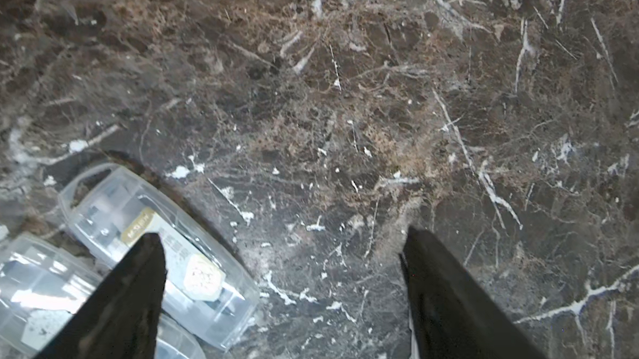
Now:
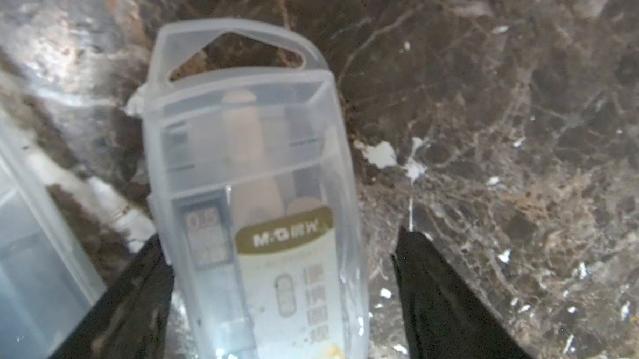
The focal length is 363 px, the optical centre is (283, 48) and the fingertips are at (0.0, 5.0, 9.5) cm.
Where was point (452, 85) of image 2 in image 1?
[187, 130]
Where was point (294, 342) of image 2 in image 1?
[176, 262]
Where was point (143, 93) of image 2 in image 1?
[65, 215]
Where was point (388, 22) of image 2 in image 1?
[144, 129]
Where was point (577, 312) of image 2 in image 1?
[341, 169]
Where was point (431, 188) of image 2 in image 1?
[213, 169]
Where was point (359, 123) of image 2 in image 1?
[162, 167]
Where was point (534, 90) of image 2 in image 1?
[222, 107]
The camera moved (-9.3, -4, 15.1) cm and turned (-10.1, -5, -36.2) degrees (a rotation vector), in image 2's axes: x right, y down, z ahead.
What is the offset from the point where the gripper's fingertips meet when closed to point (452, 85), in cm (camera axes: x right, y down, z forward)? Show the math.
Same point in image 1: (187, 130)
Lens distortion: small
With the camera's turn undone = (187, 130) rotated by (10.1, 5, 36.2) degrees = (210, 7)
Shift in x = 210 - 452 = -242 px
Pixels from centre = 210 - 283 = -73 px
Depth = (focal length × move right - pixels from centre × move ahead) / shift = (363 × (-9.3) - (-73) × 15.1) / (-242) = (-3375.9 - (-1102.3)) / (-242) = -2273.6 / (-242) = 9.4 cm
Right of the camera = (x - centre x) × depth / focal length = (452 - 283) × 9.4 / 363 = 4.4 cm
Down from the camera = (y - centre y) × depth / focal length = (85 - 48) × 9.4 / 363 = 1.0 cm
From the fingertips = (right, down, depth) - fingertips = (4.4, 1.0, 9.4) - (0.0, 5.0, 9.5) = (4.4, -4.0, -0.1) cm
Between the fingers? no
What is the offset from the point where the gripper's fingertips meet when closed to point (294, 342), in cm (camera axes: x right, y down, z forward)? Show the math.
Same point in image 1: (176, 262)
Lens distortion: small
With the camera's turn undone = (176, 262) rotated by (10.1, 5, 36.2) degrees = (137, 99)
Shift in y = 99 - 342 = -243 px
Pixels from centre = 99 - 48 = 51 px
Depth = (focal length × move down - pixels from centre × move ahead) / shift = (363 × (-4) - 51 × 15.1) / (-243) = (-1452 - 770.1) / (-243) = -2222.1 / (-243) = 9.1 cm
Right of the camera ≈ 0.3 cm
Down from the camera ≈ 7.0 cm
From the fingertips = (right, down, depth) - fingertips = (0.3, 7.0, 9.1) - (0.0, 5.0, 9.5) = (0.3, 2.0, -0.4) cm
Between the fingers? maybe
